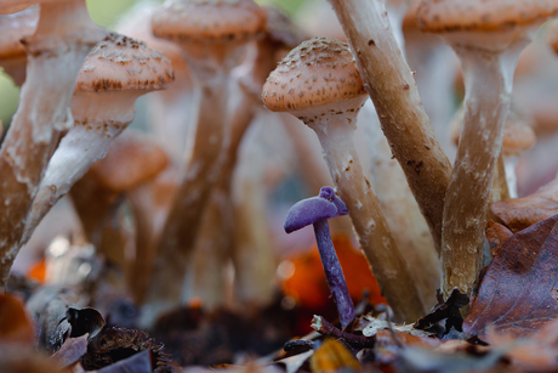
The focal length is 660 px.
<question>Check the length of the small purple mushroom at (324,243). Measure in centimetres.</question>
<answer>Lengthwise, the small purple mushroom at (324,243) comes in at around 4.1 centimetres.</answer>
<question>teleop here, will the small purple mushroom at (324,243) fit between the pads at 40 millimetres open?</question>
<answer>Yes.</answer>
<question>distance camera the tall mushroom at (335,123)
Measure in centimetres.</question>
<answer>The depth of the tall mushroom at (335,123) is 21.1 centimetres.</answer>
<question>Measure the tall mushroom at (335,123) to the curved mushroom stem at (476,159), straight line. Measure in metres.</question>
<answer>The straight-line distance between the tall mushroom at (335,123) and the curved mushroom stem at (476,159) is 0.045 metres.</answer>
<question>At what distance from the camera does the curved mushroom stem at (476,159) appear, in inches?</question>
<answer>Measured from the camera, the curved mushroom stem at (476,159) is 7.7 inches away.</answer>
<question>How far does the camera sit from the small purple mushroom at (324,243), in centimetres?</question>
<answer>Looking through the camera, the small purple mushroom at (324,243) is about 20.7 centimetres away.</answer>
